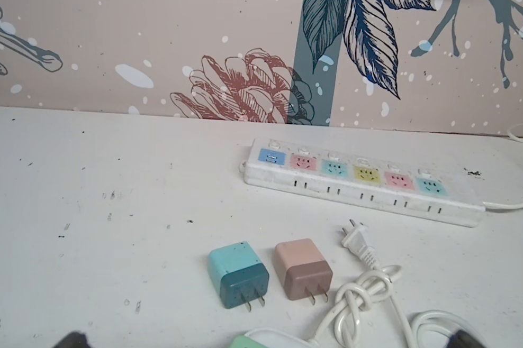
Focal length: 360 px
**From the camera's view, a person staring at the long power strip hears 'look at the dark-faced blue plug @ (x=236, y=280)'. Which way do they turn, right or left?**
Left.

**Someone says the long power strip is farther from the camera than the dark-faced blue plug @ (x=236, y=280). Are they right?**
Yes.

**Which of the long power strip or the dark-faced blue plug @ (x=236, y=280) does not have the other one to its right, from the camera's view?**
The long power strip.

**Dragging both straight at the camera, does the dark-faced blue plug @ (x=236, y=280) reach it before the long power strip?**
Yes.

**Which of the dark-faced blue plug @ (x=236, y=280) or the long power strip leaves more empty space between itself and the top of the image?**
The dark-faced blue plug.

